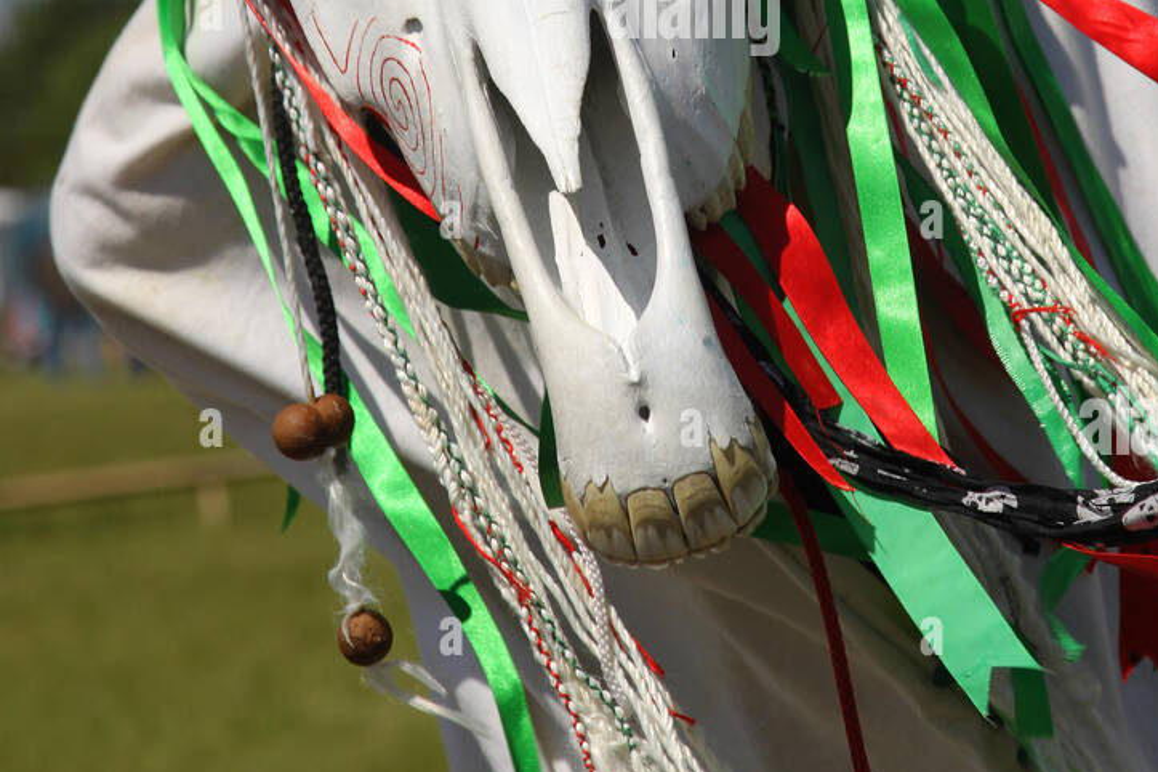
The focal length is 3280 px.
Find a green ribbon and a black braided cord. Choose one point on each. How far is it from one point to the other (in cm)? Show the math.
Green ribbon: at (364, 431), depth ≈ 148.2 cm
Black braided cord: at (308, 244), depth ≈ 147.2 cm
Gap in the image plane ≈ 8.8 cm
Depth gap = 148.2 − 147.2 = 1.0 cm
Total distance = √(gap in the image plane² + depth gap²) = √(8.8² + 1.0²) = 8.9 cm
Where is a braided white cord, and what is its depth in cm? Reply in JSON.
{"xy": [591, 635], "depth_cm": 135.3}
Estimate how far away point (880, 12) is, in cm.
138.6
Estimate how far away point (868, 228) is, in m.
1.372
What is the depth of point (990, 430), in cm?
142.2
